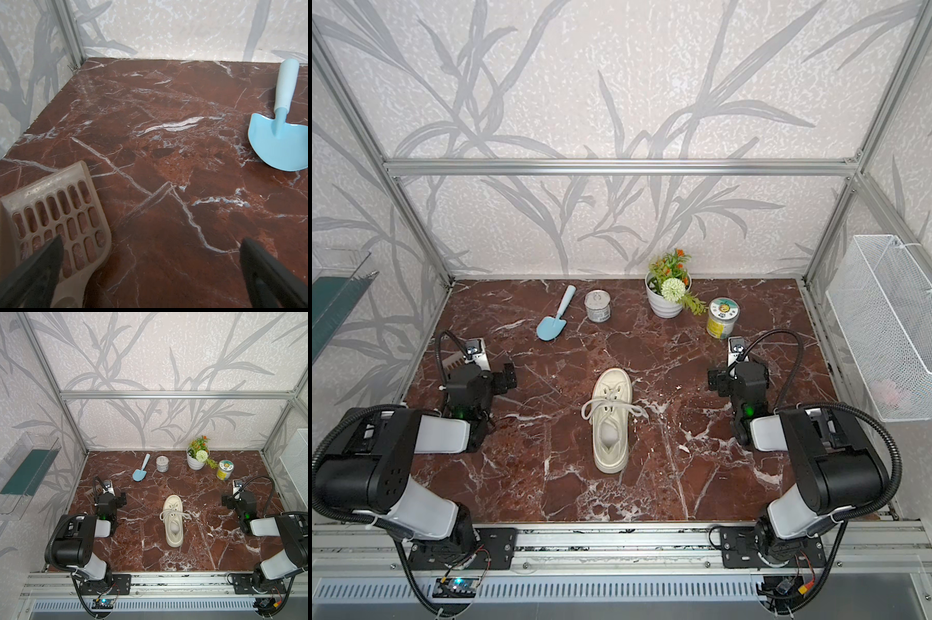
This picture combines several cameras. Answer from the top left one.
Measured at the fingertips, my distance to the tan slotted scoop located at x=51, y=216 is 5.0 inches.
